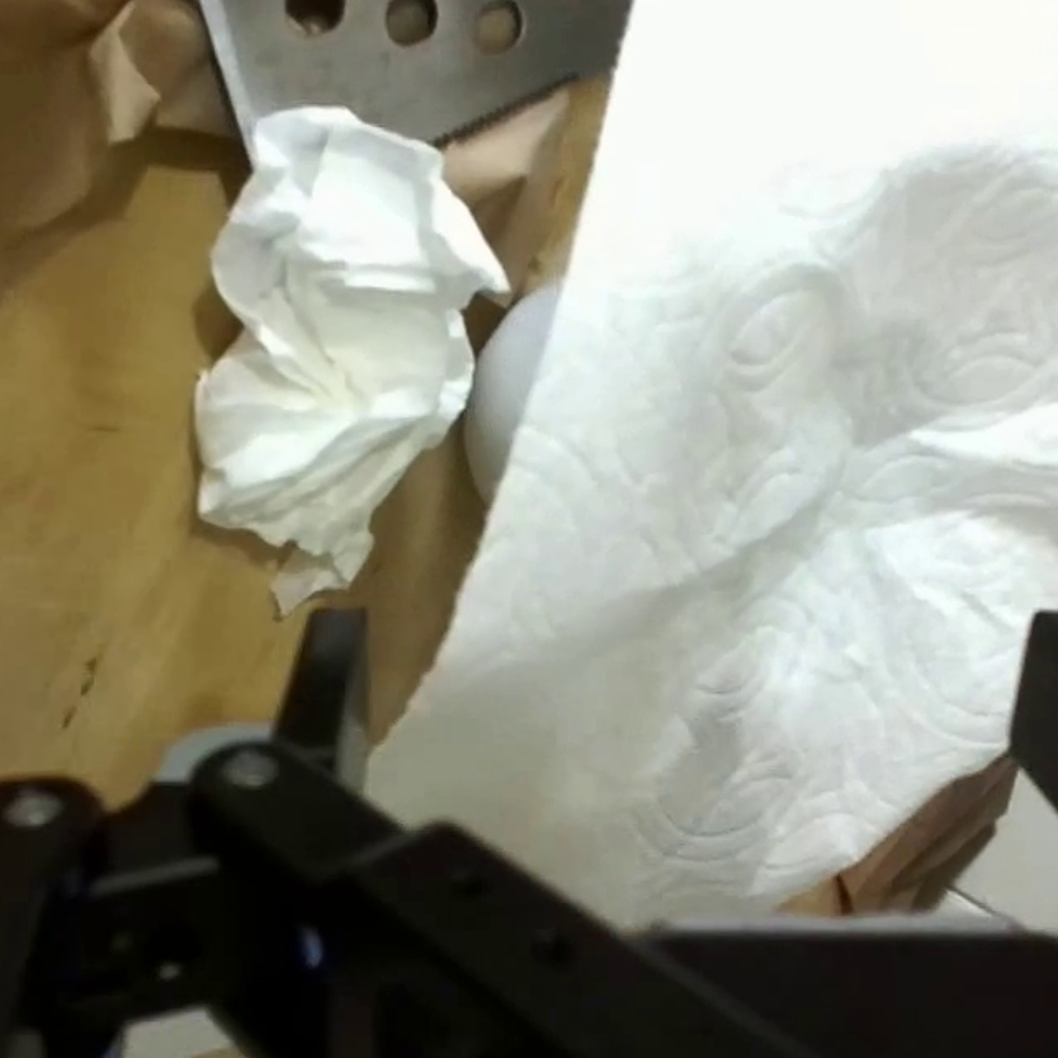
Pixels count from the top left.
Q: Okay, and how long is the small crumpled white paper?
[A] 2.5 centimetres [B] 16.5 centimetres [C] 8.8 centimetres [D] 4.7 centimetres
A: [C]
